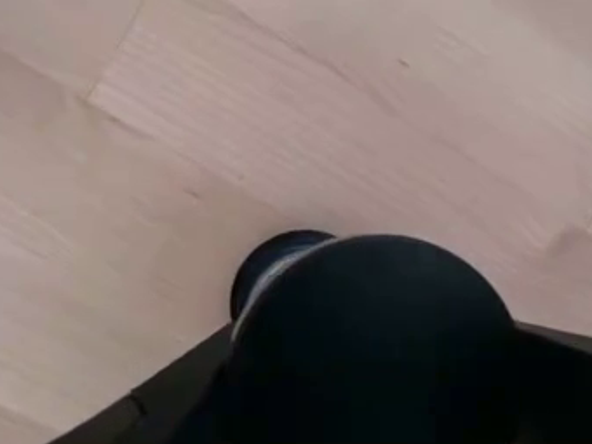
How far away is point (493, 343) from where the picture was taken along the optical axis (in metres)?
0.08

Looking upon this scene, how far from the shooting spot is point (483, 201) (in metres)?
0.18

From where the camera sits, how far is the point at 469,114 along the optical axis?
0.606 feet

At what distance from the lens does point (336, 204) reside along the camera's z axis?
0.596 ft

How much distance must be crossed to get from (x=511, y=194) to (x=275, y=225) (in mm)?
79

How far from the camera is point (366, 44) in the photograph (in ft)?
0.60

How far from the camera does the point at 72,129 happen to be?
0.17m

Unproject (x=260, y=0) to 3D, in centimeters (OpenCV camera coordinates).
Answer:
(-1.1, -6.8, 17.9)

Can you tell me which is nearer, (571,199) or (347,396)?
(347,396)

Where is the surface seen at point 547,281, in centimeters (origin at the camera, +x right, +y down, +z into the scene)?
(8.5, 2.0, 18.8)

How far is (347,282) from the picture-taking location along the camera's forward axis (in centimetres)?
8.2

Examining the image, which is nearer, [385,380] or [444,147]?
[385,380]

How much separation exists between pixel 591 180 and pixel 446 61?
0.209 ft

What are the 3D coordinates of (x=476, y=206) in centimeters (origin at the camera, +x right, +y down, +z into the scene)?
(6.0, -0.5, 18.5)

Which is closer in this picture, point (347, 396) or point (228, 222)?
point (347, 396)

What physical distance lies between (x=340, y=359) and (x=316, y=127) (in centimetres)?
11.1

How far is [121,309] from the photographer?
17.6 centimetres

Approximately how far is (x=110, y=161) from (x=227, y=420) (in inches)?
4.48

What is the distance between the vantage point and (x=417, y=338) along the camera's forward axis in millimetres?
82

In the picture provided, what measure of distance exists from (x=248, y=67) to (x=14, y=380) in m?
0.12

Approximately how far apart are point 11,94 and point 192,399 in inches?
5.42
